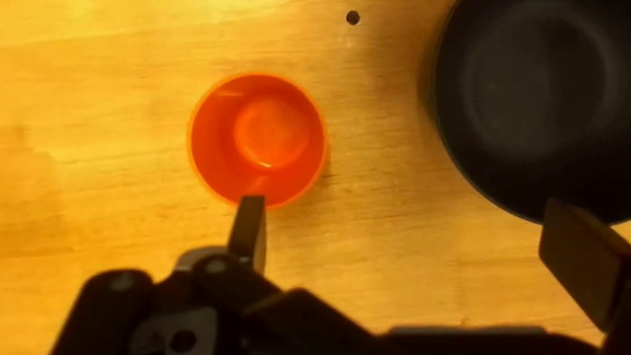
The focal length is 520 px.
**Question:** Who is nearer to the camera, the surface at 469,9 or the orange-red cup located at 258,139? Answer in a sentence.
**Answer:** Of the surface at 469,9 and the orange-red cup located at 258,139, the camera is closer to the surface at 469,9.

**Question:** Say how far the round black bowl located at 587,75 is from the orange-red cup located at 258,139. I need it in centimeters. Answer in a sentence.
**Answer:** The actual distance between the round black bowl located at 587,75 and the orange-red cup located at 258,139 is close to 23.2 cm.

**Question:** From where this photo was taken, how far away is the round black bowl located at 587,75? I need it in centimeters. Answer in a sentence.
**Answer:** From the viewpoint of this photo, the round black bowl located at 587,75 is 35.5 cm away.

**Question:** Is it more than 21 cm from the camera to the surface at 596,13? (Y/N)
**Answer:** Y

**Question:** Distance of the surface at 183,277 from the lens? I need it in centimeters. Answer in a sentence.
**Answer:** Measured from the camera, the surface at 183,277 is 11.8 cm away.

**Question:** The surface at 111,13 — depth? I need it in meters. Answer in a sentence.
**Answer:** Along the camera's viewing axis, the surface at 111,13 is 0.364 m out.

